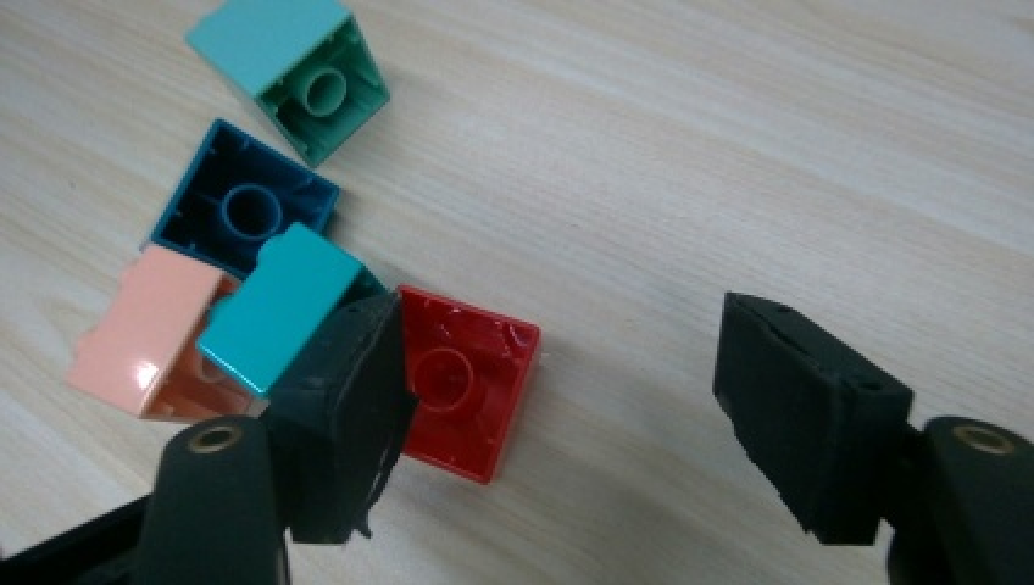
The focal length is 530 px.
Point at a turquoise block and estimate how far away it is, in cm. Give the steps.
Pixel: (284, 305)
Edge pixels: (216, 362), (343, 251)
Size in the image = √((343 - 216)² + (362 - 251)²) = 169 px
Actual size ≈ 3.1 cm
Depth = focal length × actual size / size in the image = 530 × 3.1 / 169 = 9.7 cm
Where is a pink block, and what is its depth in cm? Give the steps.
Pixel: (147, 340)
Edge pixels: (142, 415), (215, 269)
Size in the image = √((215 - 142)² + (415 - 269)²) = 163 px
Actual size ≈ 3.1 cm
Depth = focal length × actual size / size in the image = 530 × 3.1 / 163 = 10.1 cm
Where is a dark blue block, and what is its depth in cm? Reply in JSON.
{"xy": [245, 213], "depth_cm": 12.9}
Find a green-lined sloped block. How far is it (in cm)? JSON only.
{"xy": [298, 74], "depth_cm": 13.1}
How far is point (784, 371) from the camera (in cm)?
7.5
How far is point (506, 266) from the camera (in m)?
0.136
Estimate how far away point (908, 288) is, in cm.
12.6
